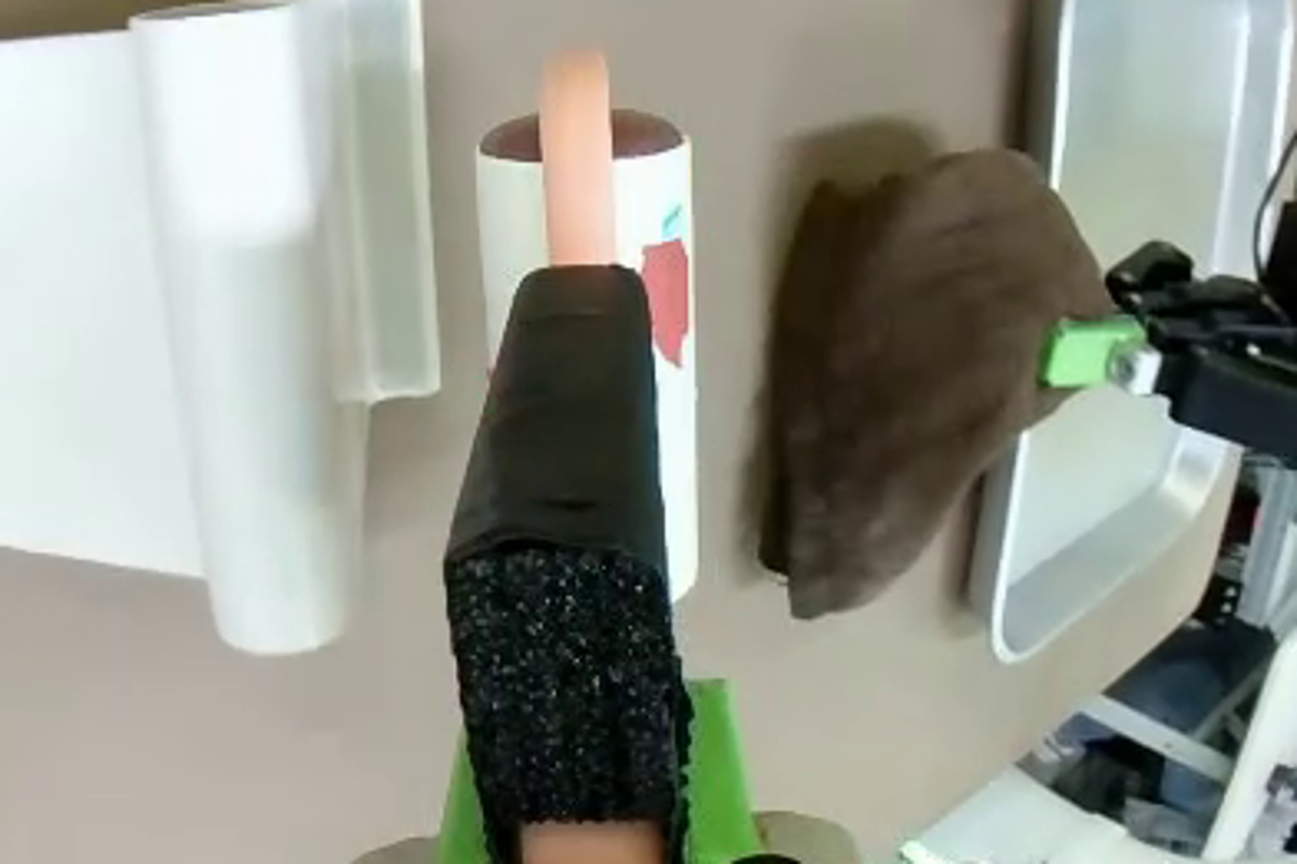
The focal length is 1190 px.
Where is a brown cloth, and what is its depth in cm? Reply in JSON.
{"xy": [928, 286], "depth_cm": 37.8}
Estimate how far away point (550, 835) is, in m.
0.109
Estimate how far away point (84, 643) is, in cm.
27.8
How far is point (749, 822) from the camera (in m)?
0.122
